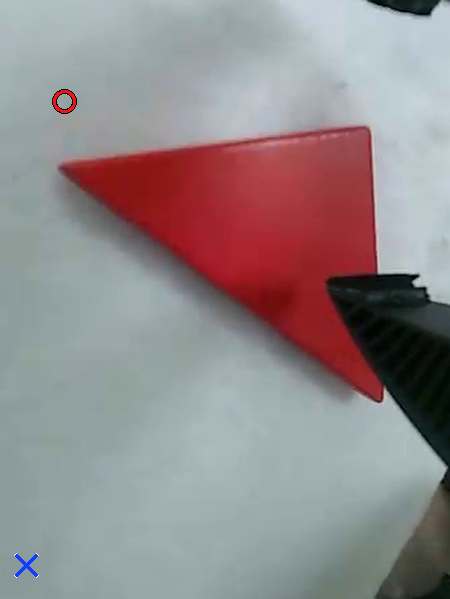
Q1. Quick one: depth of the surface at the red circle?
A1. 112 mm

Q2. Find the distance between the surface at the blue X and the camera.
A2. 130 mm

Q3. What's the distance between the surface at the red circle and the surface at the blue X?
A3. 92 mm

